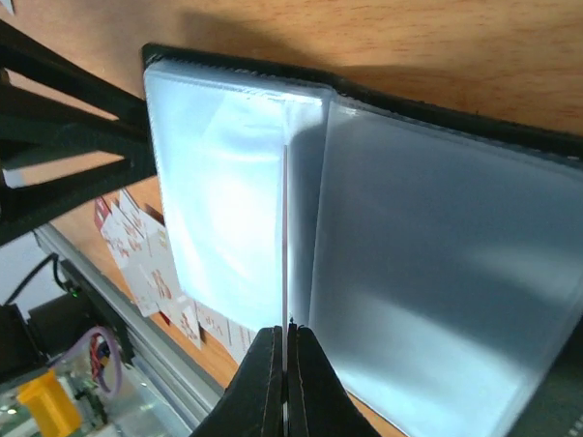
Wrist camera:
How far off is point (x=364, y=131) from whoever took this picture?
Looks like 0.088 metres.
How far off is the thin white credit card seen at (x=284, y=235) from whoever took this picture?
Looks like 0.107 metres.
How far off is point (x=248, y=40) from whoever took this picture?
Looks like 0.118 metres.
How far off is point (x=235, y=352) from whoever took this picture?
Looks like 0.212 metres.
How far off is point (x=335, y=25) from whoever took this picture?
Looks like 0.095 metres.
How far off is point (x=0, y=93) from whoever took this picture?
Looks like 0.113 metres.
